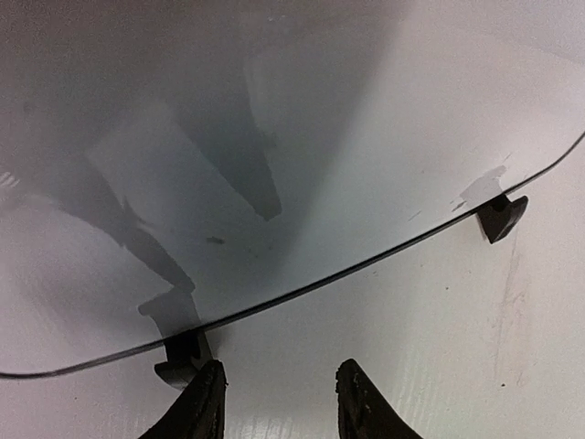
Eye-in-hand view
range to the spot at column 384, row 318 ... 12.9 cm.
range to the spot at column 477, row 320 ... 13.4 cm.
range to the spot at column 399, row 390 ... 12.3 cm.
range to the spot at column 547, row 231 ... 15.3 cm.
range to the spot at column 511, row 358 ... 13.3 cm.
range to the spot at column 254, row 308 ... 12.3 cm.
